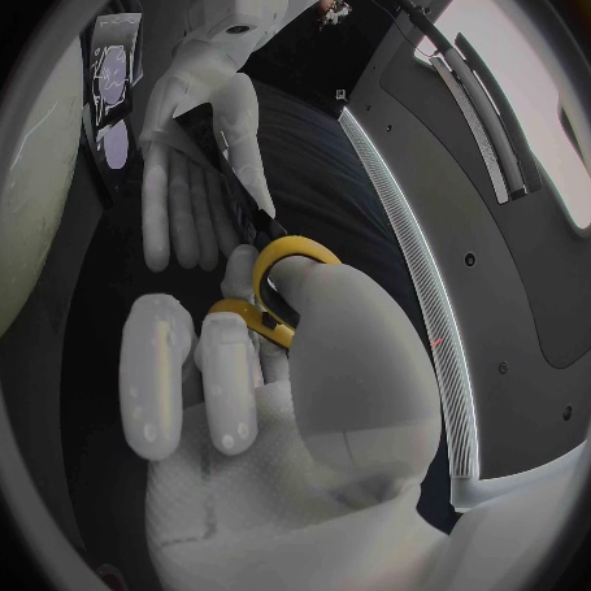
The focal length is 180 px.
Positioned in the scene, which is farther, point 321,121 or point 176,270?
point 321,121

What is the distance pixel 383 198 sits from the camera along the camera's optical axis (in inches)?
58.02

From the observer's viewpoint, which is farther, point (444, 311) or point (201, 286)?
point (444, 311)

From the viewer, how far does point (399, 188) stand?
4.364 feet

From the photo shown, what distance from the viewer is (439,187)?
101.4cm

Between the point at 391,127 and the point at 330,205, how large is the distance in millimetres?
1284

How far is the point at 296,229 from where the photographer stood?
2.722 ft

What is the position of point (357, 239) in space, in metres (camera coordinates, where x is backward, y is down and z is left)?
(-1.059, -0.287, -0.398)

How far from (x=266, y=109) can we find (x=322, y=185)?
902mm

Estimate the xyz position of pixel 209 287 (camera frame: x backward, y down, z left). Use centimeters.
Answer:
(-53.0, -2.1, 27.8)

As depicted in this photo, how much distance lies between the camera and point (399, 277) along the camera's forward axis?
3.782 feet

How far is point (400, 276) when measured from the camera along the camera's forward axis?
1168 millimetres

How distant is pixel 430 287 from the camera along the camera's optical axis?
1090 mm

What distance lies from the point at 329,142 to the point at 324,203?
0.974m

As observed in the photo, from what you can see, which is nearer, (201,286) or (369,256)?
(201,286)

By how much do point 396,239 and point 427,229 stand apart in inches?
11.47

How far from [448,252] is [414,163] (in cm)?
73.3

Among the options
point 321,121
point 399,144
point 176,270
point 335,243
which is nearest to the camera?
point 176,270

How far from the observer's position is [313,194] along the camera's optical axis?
3.327ft

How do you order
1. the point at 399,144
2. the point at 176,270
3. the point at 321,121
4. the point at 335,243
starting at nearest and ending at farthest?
the point at 176,270 < the point at 335,243 < the point at 399,144 < the point at 321,121

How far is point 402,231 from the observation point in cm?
131.5

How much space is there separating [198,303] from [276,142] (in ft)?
3.566

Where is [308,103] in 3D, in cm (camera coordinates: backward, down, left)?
(-194.8, -222.1, -18.4)
